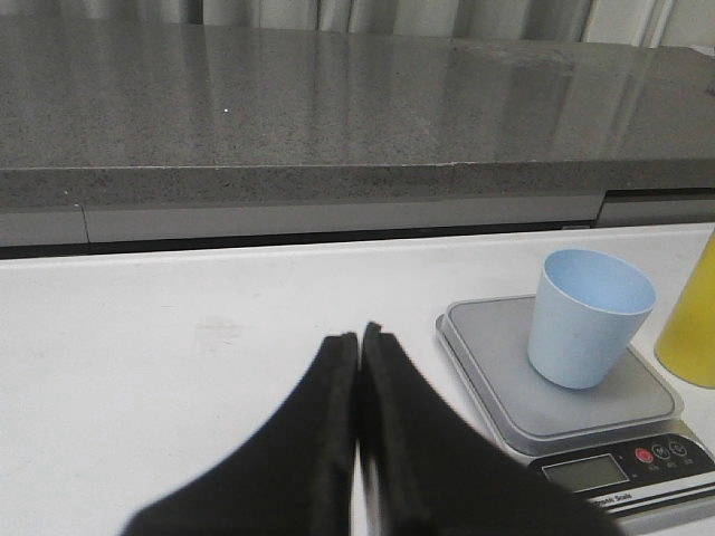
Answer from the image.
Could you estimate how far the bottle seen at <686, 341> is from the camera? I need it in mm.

about 454 millimetres

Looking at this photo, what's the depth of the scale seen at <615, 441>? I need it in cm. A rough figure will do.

about 39 centimetres

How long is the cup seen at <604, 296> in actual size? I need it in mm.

about 100 millimetres

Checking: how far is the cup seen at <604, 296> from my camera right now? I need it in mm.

about 399 millimetres

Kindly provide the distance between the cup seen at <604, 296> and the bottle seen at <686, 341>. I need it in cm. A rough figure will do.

about 11 centimetres

